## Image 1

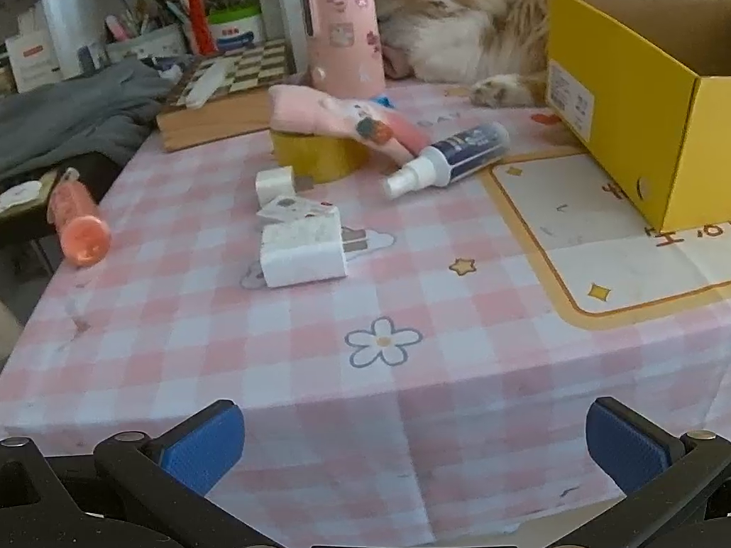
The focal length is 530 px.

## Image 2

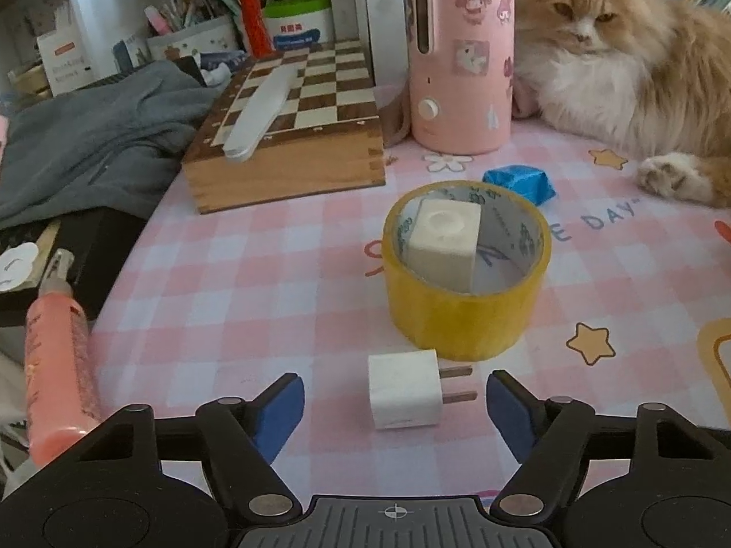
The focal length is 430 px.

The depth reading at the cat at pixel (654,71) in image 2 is 11.9 inches.
